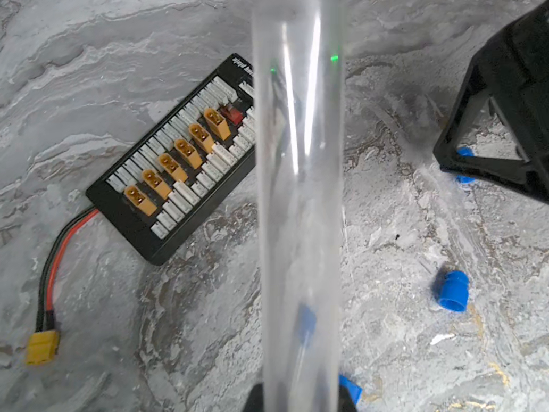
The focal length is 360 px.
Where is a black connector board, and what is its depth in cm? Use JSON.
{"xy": [190, 161], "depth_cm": 23.5}
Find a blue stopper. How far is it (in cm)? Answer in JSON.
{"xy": [452, 300], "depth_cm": 21.2}
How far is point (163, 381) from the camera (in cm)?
21.1
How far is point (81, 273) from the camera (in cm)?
23.4
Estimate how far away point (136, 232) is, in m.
0.225
